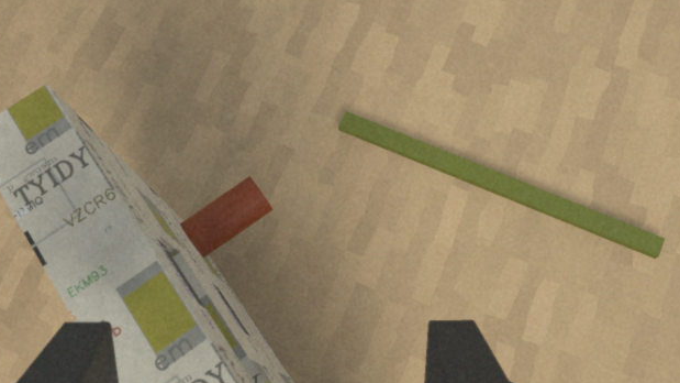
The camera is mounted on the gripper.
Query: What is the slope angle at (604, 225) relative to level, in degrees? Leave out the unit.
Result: 0
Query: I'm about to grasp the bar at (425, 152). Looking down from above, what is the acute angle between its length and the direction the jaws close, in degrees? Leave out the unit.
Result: 26
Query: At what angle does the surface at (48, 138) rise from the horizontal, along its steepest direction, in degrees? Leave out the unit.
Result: 0
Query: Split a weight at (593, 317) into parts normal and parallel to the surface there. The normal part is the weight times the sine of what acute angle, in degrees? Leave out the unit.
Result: 90
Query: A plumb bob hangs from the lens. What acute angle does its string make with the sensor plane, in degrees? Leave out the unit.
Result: 72
